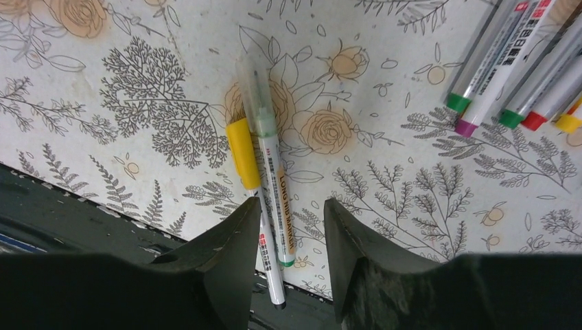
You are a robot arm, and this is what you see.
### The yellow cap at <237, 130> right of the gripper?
nope

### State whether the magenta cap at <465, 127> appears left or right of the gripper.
right

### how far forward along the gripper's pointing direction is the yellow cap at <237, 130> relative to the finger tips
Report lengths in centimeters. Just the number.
3.9

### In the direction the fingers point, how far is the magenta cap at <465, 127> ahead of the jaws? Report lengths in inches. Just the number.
1.4

